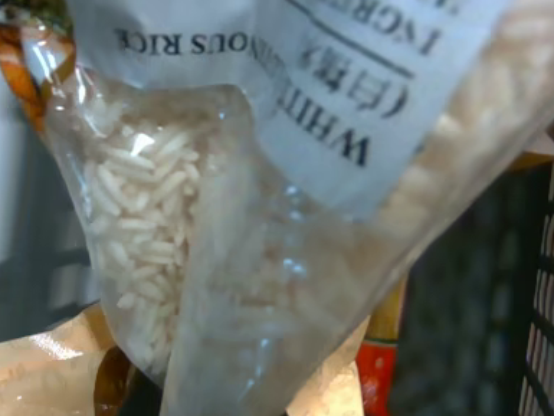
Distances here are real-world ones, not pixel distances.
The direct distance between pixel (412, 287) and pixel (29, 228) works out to 29.3 centimetres.
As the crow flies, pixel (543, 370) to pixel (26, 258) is 35.7 centimetres.
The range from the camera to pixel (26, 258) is 26.8 centimetres.
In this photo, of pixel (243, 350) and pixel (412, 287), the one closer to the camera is pixel (243, 350).
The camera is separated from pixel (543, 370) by 35.2 centimetres.
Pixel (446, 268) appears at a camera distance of 38.6 centimetres.
